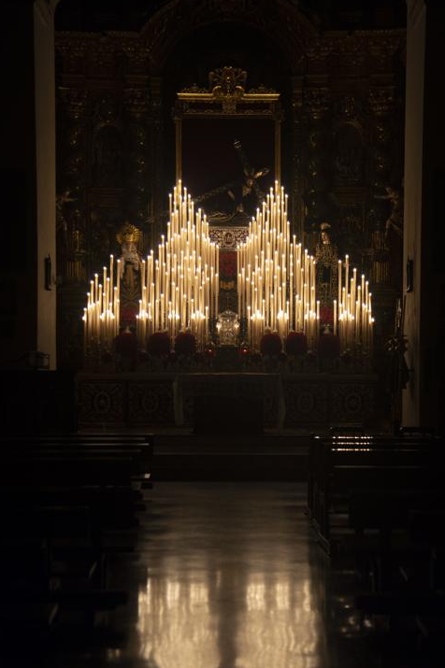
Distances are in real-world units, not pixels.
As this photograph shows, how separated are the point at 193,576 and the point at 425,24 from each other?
29.5ft

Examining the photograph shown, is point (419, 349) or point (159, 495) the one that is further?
point (419, 349)

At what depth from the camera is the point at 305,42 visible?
1915cm

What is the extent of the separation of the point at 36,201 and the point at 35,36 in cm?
197

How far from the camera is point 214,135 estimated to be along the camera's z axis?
19583 mm

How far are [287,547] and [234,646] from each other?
265 cm

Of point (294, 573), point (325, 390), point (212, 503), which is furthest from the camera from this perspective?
point (325, 390)

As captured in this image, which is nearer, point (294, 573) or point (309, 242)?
point (294, 573)

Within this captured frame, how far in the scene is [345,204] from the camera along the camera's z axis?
1909 cm

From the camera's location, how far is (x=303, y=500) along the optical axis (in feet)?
34.0

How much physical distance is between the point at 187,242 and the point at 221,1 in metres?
4.97

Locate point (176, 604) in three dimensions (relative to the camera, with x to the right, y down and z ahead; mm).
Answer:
(-249, 1452, 5945)

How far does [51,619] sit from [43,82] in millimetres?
10208

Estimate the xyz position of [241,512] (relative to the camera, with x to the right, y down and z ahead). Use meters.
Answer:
(0.16, 1.52, 9.43)

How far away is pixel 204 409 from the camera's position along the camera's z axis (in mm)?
14507

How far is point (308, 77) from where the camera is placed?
1926cm

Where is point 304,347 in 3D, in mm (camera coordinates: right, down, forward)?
(1167, 187, 15908)

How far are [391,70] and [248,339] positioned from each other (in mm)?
5681

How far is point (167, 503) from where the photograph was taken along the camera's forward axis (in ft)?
32.9

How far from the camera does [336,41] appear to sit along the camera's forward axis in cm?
1916

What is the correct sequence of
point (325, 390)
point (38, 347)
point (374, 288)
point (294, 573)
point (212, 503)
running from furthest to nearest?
point (374, 288)
point (325, 390)
point (38, 347)
point (212, 503)
point (294, 573)

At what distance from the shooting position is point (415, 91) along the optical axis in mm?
14045
